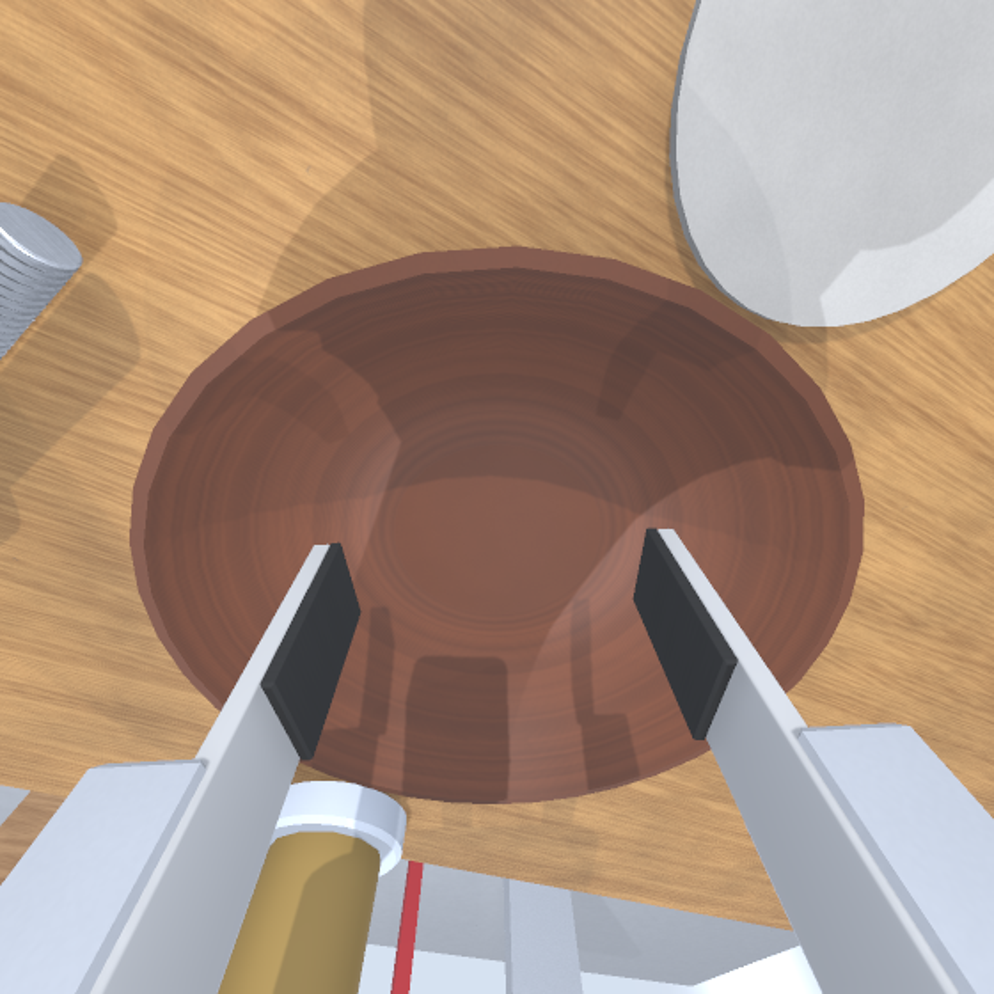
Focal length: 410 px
please estimate depth for the bowl near 496,510
Answer:
144 mm
I'm aiming for the coaster near 835,151: left or right from here?
Answer:
right
I need to know whether the surface at 852,190 is less than 170 mm from the hand's fingertips. True or false?
Answer:
true
How far is the surface at 872,591 from where the fingertips are?
Answer:
175 mm
Could you tell me the side and height adjustment to line the gripper up with the surface at 604,716?
Answer:
43 mm to the right, 91 mm down
